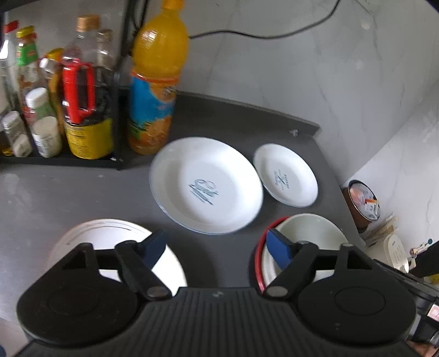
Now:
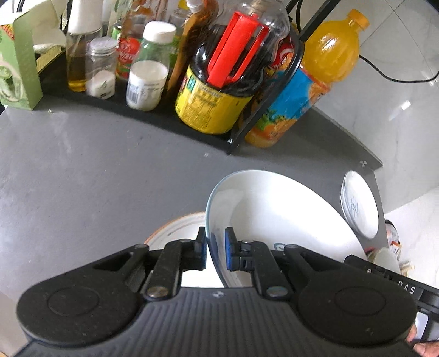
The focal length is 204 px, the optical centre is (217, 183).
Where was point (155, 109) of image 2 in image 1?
[61, 152]
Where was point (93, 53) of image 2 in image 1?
[6, 128]
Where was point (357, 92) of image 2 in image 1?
[249, 66]
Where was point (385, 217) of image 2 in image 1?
[353, 178]
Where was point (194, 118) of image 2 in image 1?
[79, 151]
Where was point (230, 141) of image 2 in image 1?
[113, 159]
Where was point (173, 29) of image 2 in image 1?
[44, 91]
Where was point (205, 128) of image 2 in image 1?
[89, 155]
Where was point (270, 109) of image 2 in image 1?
[133, 120]
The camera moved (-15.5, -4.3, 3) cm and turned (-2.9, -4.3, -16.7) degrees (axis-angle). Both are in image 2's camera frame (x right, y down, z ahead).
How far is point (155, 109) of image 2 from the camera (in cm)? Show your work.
Same point in image 1: (61, 152)
Lens distortion: too large to triangulate
Depth ~ 29.4 cm
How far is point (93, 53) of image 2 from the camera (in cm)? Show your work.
Same point in image 1: (6, 128)
Lens distortion: too large to triangulate
Depth ~ 18.9 cm
